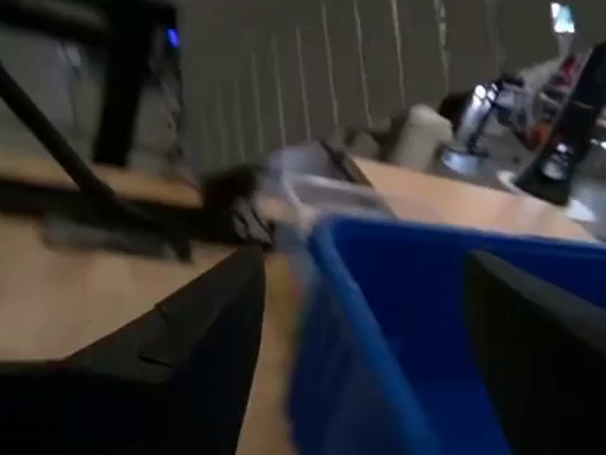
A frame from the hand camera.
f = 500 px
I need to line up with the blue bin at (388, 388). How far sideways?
right 3.5 centimetres
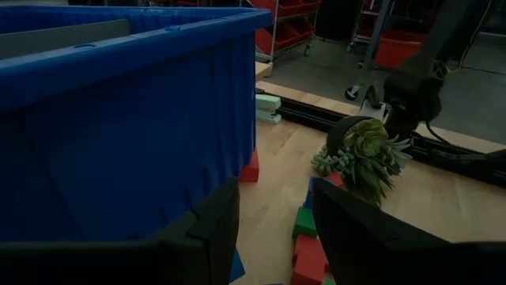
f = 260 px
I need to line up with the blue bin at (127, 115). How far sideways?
left 8.9 centimetres
